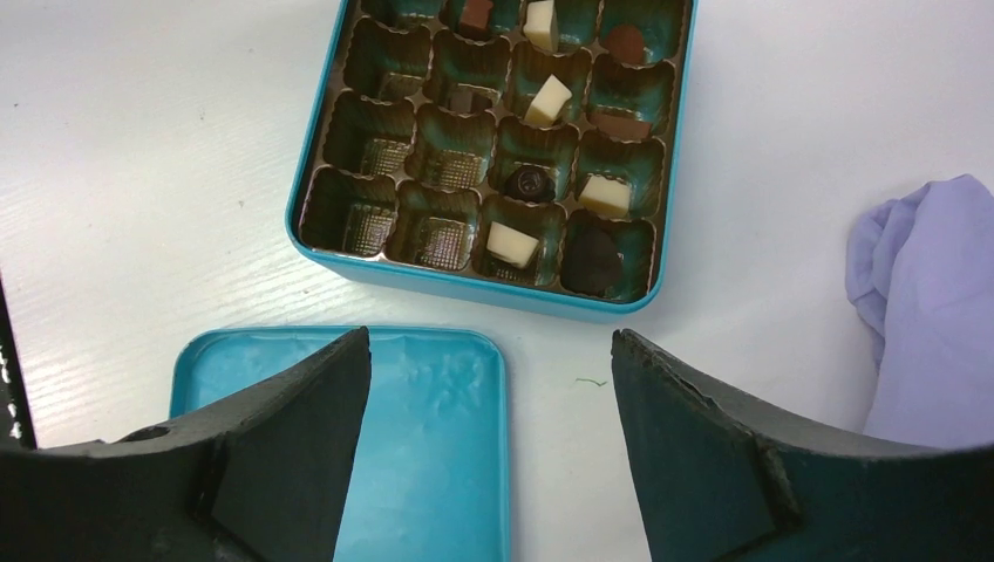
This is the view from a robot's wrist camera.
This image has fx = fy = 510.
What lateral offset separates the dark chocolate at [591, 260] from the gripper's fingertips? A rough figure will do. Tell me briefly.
About 52 mm to the right, I think.
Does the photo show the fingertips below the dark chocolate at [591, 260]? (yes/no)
Yes.
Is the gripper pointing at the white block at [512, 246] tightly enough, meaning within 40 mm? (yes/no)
No
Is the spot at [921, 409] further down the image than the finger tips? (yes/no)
Yes.
